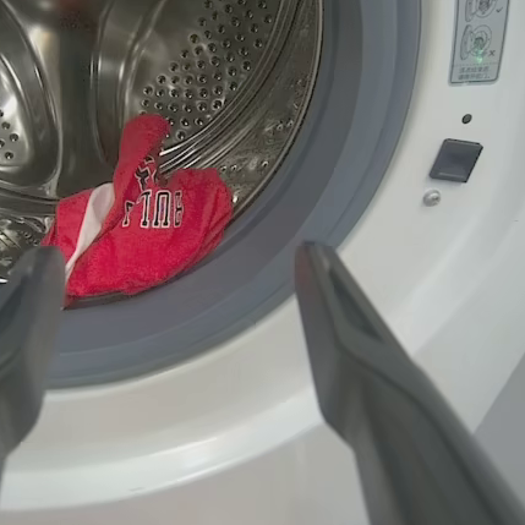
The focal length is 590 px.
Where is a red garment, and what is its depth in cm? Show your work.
Location: (153, 228)
Opposite edges: (96, 188), (180, 272)
Apparent size = sqrt((180 - 96)**2 + (272 - 188)**2) = 119 px
Real size ~ 7.5 cm
Depth = focal length * real size / apparent size = 590 * 7.5 / 119 = 37.2 cm
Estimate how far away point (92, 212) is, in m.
0.36
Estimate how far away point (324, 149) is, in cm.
30.2
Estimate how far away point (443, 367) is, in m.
0.35
